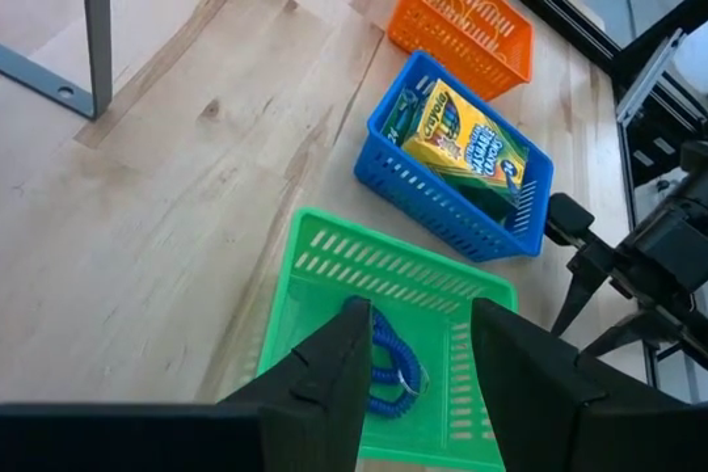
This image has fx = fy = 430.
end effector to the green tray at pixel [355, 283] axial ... 14 cm.
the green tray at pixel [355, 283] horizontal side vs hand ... Left.
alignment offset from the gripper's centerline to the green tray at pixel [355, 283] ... Left: 3 cm, down: 6 cm.
